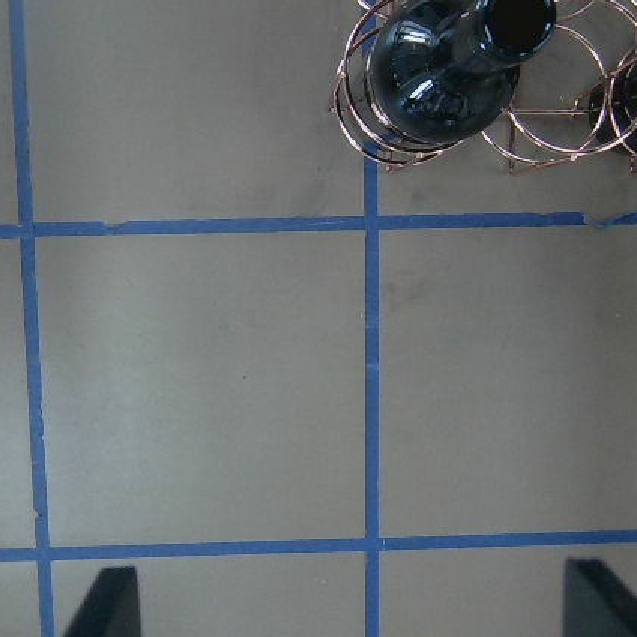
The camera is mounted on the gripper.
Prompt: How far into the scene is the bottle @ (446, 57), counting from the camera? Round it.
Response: 30 cm

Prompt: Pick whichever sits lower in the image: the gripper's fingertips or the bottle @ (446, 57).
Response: the gripper's fingertips

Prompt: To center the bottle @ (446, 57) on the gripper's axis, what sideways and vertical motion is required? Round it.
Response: right 5 cm, then up 15 cm

